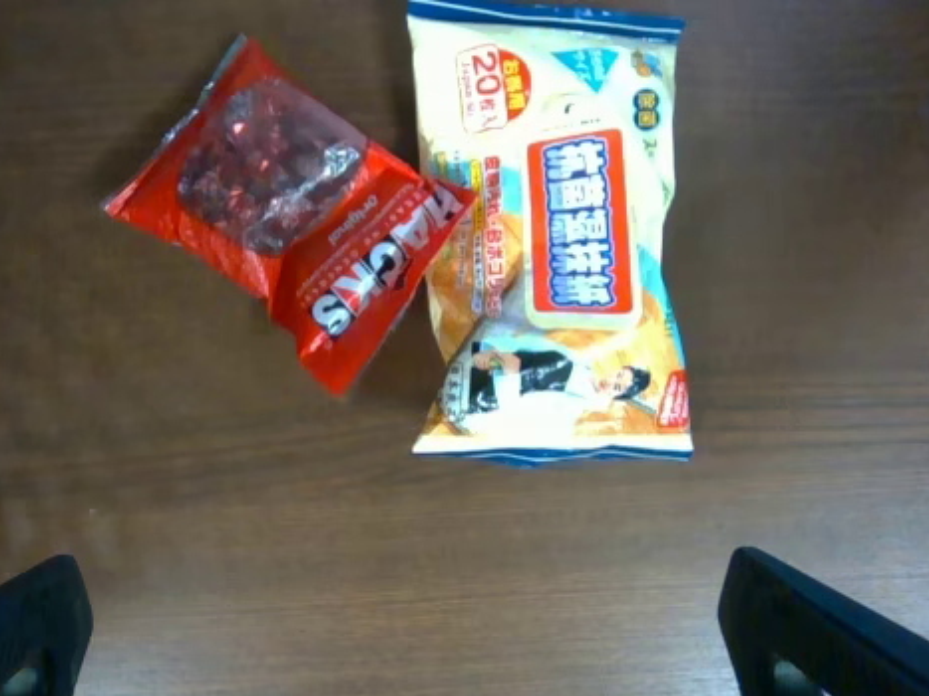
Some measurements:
Where does the snack bag near [269, 187] sit, left or right, with respect to the gripper?
left
How far forward of the tool tip is the snack bag near [269, 187], along the tool axis, in centimeters? Just the number.
23.4
Do the fingers need to come up or go down in the wrist cam's view to aim at the snack bag near [269, 187]?
up
